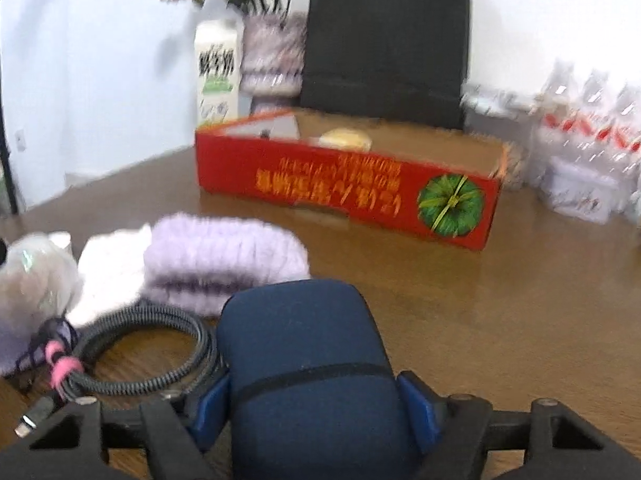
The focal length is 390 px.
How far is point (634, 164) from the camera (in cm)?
44.2
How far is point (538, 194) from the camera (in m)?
0.509
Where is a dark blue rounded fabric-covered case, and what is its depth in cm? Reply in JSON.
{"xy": [317, 409], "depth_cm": 11.4}
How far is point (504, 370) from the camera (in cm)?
20.3
